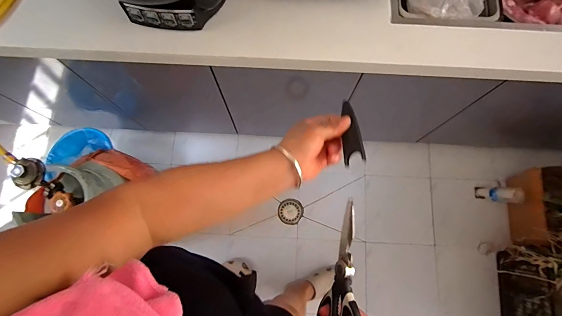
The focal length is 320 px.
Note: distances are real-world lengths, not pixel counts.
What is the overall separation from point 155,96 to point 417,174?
1.24m

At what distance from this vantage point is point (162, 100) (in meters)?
1.40

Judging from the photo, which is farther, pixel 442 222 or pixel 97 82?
pixel 442 222

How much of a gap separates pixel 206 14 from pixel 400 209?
3.999 feet

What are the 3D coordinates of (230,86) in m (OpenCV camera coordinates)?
(-0.235, -0.332, 1.458)

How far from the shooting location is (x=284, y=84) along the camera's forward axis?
1542 mm

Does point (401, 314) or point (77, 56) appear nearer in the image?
point (77, 56)

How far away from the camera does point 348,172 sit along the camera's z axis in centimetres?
149.8

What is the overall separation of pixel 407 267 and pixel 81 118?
5.191ft

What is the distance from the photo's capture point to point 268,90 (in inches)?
60.76

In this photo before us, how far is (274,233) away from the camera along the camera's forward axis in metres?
1.41

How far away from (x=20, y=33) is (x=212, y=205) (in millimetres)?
696

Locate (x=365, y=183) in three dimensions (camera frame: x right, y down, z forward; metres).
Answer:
(0.402, 0.120, 1.496)

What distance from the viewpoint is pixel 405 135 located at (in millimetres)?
1458

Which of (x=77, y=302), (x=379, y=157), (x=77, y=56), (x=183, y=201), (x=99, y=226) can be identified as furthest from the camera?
(x=379, y=157)

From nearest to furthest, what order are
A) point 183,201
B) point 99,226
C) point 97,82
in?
point 99,226 < point 183,201 < point 97,82

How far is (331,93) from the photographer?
1.58 m

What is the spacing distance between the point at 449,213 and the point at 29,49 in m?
1.60

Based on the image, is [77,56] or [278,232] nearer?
[77,56]

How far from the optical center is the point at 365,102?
1457 mm

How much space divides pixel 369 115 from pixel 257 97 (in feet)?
1.79

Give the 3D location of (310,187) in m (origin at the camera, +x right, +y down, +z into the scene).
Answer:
(0.136, 0.136, 1.464)

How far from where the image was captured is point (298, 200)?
1.44 meters
